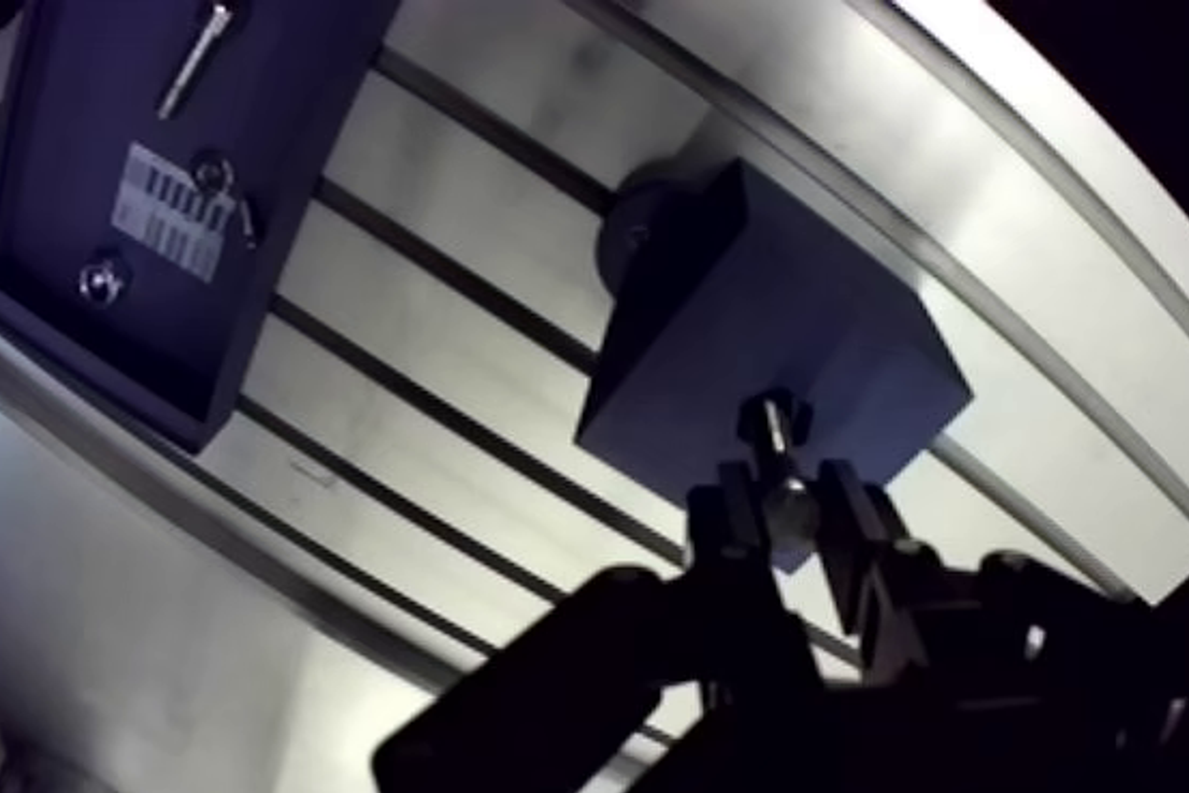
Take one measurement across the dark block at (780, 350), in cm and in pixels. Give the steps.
Real span ≈ 8.6 cm
Edges: (670, 497), (857, 250)
Span in the image = √((857 − 670)² + (497 − 250)²) = 310 px
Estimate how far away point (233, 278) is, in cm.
26.8
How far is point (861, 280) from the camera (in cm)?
20.9
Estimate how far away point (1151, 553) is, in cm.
30.3
